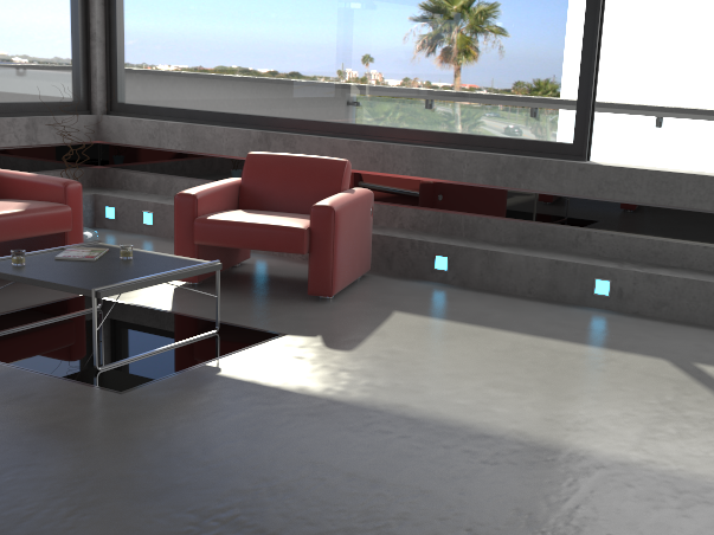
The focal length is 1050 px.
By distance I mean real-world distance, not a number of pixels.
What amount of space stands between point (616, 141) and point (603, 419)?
5.50 m

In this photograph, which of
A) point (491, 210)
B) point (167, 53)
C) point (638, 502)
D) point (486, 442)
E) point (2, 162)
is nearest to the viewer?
point (638, 502)

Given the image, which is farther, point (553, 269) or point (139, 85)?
point (139, 85)

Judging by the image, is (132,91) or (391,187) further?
(132,91)

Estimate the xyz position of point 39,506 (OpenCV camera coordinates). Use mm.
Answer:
(-1154, 870, 3839)

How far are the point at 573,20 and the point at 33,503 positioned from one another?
5.47 metres

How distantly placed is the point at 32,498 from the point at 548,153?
5.10m

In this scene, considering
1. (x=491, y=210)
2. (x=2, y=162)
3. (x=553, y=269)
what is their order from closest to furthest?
(x=553, y=269), (x=491, y=210), (x=2, y=162)

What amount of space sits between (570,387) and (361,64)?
161 inches

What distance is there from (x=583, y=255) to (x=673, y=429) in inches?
115

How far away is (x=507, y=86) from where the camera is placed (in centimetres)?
808

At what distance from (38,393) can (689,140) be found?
22.0ft

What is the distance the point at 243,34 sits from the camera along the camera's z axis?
925 centimetres

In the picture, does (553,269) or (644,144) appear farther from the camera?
(644,144)

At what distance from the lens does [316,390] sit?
5288 millimetres

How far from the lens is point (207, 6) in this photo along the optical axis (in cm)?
939

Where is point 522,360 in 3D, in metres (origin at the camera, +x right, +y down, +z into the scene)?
(0.95, 0.53, 5.96)

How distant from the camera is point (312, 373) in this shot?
5561 millimetres

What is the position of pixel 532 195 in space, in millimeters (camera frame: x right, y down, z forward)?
(1322, -539, 7903)

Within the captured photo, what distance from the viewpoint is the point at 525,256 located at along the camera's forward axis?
759 cm

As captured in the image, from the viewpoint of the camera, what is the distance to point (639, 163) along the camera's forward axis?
990 centimetres

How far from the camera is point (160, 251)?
868 centimetres

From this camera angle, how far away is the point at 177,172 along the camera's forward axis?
378 inches
